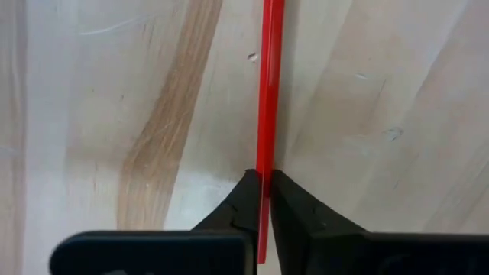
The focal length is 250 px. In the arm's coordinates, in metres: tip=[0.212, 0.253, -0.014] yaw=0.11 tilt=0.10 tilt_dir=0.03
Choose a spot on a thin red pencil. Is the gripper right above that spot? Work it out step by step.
Thin red pencil: at (263, 165)
Spot straight below the gripper: (269, 182)
Gap right in the picture ≈ -0.003 m
Gap up in the picture ≈ 0.010 m
Picture right, in the arm's axes = (cos(yaw), sin(yaw)) = (cos(0.11), sin(0.11)) = (0.994, 0.110)
Picture up, in the arm's axes = (-sin(yaw), cos(yaw)) = (-0.110, 0.994)
Move = gap right × picture right + gap up × picture up = -0.003 × (0.994, 0.110) + 0.010 × (-0.110, 0.994) = (-0.004, 0.010) m
New position = tip + move = (0.212, 0.253) + (-0.004, 0.010) = (0.208, 0.263) m
Distance to move = √((-0.004)² + 0.010²) = 0.011 m
Lined up (within 0.02 m)? 0.011 < 0.02, so yes
